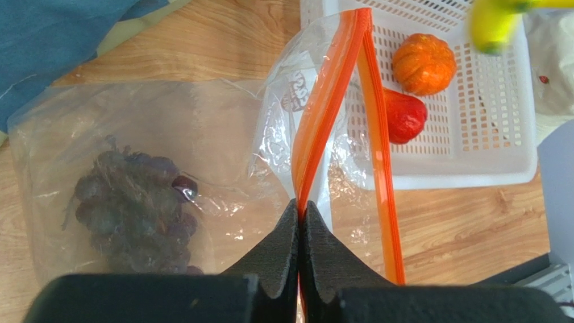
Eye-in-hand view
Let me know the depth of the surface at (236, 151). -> 35.3 cm, roughly.
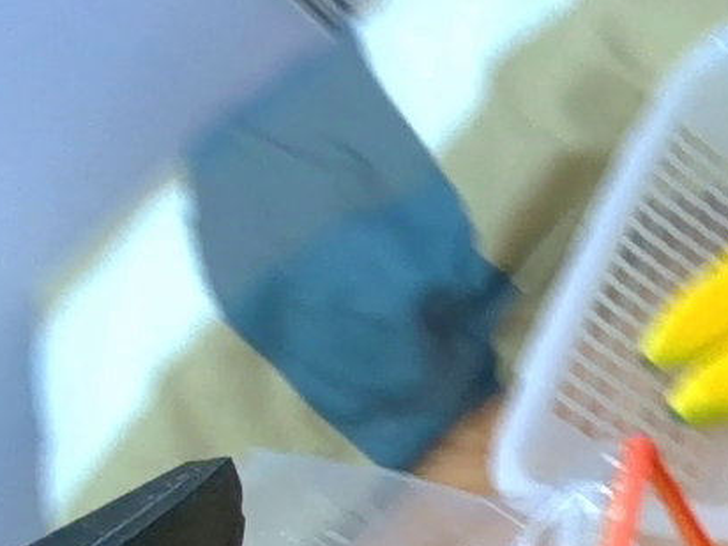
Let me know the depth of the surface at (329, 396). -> 69.2 cm, roughly.
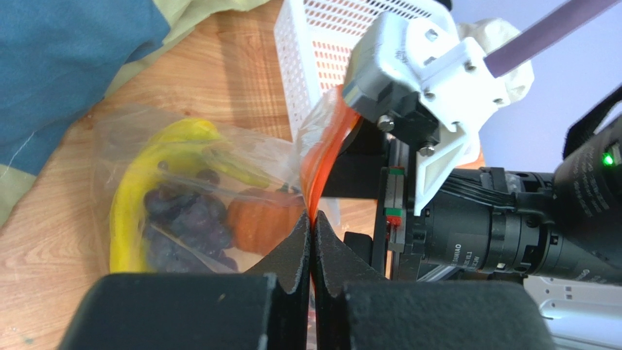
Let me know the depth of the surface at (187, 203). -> 25.0 cm, roughly.
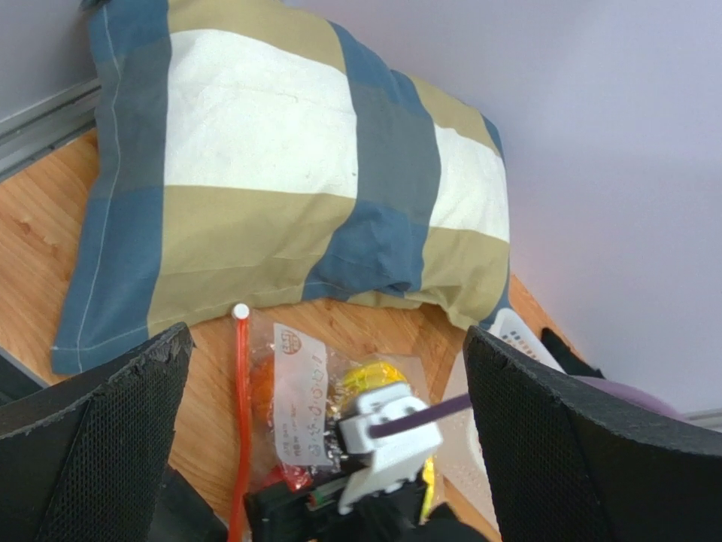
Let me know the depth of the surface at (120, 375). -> 9.9 cm, roughly.
